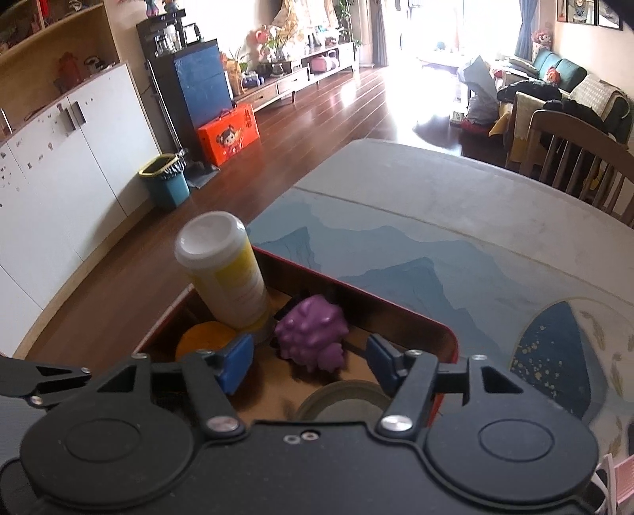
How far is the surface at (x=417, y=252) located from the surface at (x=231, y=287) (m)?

0.201 metres

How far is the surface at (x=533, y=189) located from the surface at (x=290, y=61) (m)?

2.888 metres

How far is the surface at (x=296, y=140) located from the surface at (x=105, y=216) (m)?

1.485 metres

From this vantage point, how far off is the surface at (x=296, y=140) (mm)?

2125 millimetres

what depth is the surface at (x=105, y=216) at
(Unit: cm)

143.6 centimetres

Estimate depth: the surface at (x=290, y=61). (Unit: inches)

94.4 inches

